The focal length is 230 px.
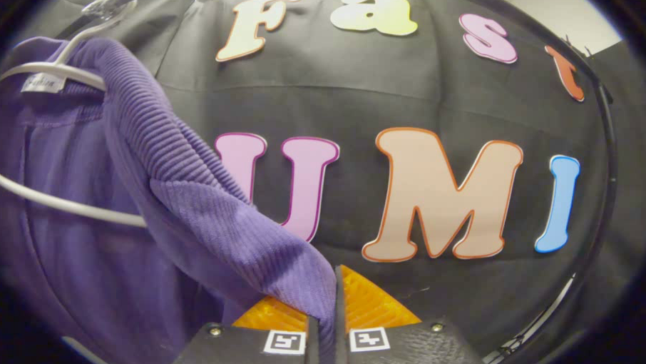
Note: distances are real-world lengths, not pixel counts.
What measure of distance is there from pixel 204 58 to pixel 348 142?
0.552 m

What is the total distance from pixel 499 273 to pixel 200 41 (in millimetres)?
1161

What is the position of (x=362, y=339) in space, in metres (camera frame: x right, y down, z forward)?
(0.014, 0.062, 0.060)

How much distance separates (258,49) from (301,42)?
0.398 feet

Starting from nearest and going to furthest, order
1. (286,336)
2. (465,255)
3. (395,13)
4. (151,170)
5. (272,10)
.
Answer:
(286,336)
(151,170)
(465,255)
(395,13)
(272,10)

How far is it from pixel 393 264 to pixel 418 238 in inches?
3.07

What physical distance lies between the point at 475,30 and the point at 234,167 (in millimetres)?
837

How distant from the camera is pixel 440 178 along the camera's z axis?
0.393 meters

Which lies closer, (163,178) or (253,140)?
(163,178)

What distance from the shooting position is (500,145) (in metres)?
0.374

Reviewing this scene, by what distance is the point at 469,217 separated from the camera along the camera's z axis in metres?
0.394

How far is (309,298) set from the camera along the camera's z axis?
0.309 feet

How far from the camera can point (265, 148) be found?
1.572 ft

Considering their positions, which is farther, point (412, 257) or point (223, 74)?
point (223, 74)

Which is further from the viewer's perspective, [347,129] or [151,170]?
[347,129]

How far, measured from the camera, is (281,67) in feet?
1.591

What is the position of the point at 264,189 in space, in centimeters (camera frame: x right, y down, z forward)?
(-12.9, 1.9, 48.4)

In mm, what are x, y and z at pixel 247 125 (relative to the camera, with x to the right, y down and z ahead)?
(-176, -148, 490)

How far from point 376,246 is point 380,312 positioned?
36.0 cm

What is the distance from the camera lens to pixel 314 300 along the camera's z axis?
0.094 m

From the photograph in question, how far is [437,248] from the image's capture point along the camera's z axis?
1.338ft

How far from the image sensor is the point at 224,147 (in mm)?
502

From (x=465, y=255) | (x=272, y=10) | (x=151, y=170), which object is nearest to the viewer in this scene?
(x=151, y=170)
